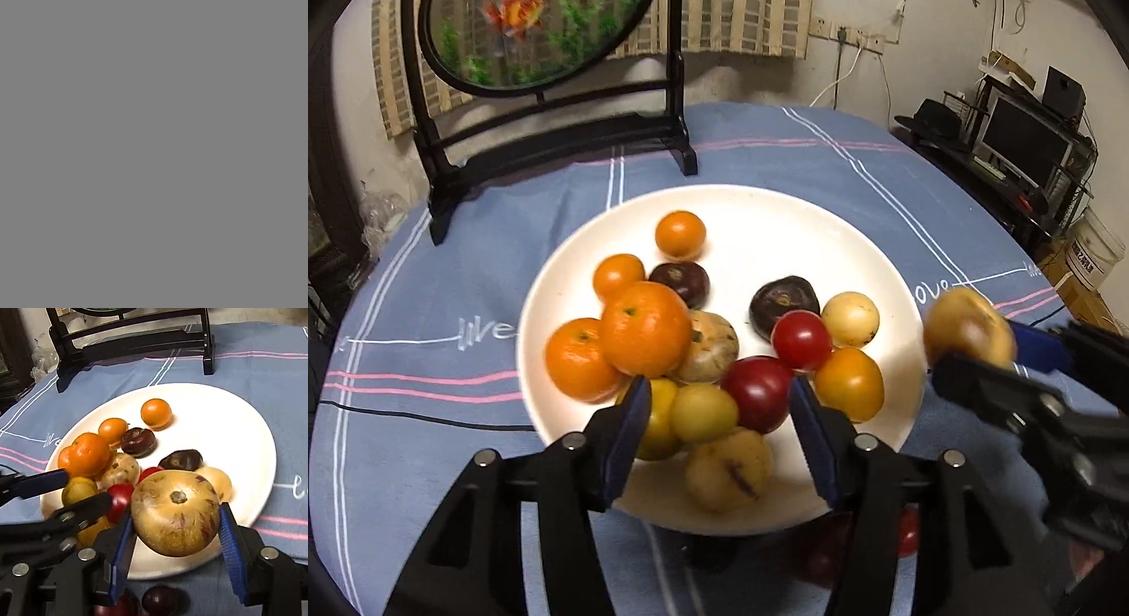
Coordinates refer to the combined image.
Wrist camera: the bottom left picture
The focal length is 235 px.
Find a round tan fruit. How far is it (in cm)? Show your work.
Pixel: (177, 506)
Endpoints: (132, 513), (218, 513)
Size in pixels = 218 - 132 = 86 px
True size: about 4.3 cm
Depth = focal length * true size / size in pixels = 235 * 4.3 / 86 = 11.8 cm
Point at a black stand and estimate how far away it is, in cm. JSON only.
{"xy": [138, 348], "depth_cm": 46.4}
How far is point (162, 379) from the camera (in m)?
0.416
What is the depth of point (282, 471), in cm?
22.3
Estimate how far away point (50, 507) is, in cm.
21.8
